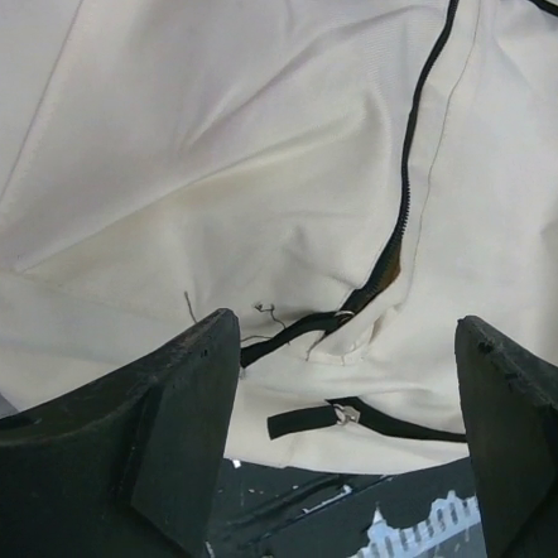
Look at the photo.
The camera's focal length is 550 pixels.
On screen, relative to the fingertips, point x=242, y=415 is lower.
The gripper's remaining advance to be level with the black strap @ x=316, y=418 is 3.4 cm.
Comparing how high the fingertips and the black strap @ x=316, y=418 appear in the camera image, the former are higher.
